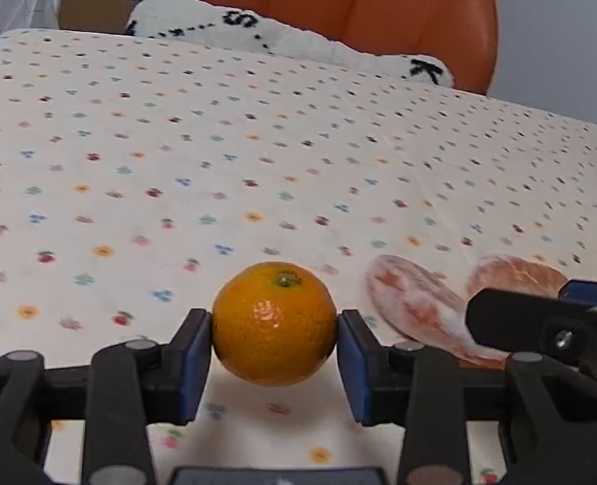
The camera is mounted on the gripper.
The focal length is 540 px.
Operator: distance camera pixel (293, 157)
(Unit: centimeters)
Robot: Its depth is about 33.2 cm.
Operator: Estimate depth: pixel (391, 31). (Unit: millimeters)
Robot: It's 776 mm away.
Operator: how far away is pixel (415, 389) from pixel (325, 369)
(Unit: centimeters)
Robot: approx 11.8 cm
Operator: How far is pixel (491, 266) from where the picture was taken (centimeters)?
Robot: Somewhere near 25.9 cm.
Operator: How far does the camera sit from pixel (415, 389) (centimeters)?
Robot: About 9.0 cm from the camera.
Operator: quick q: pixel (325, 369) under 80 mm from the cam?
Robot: No.
